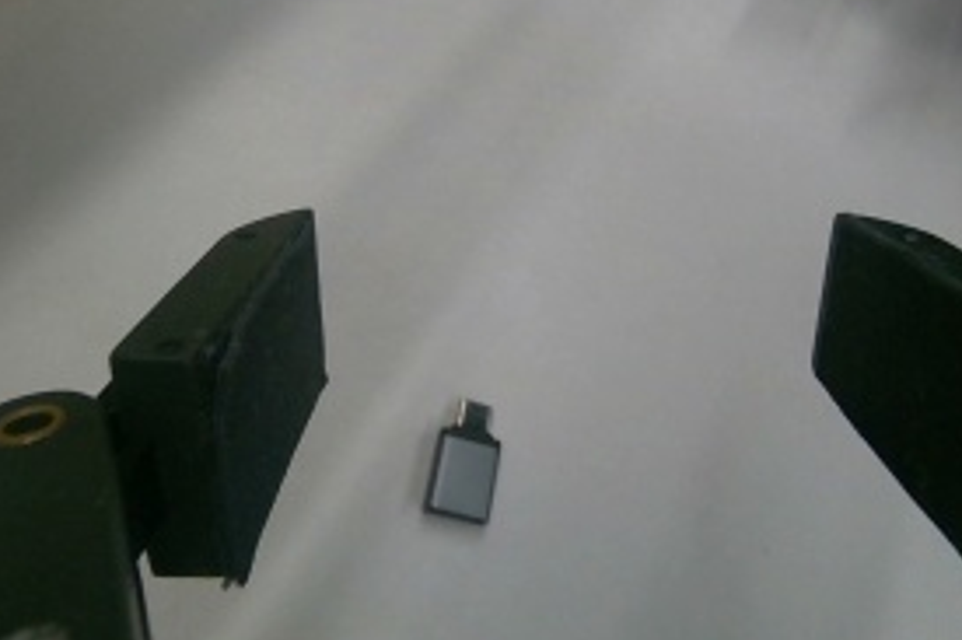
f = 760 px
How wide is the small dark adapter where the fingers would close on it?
Approx. 1.4 cm.

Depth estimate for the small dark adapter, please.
Approx. 17.0 cm.

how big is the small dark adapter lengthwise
Approx. 2.6 cm.

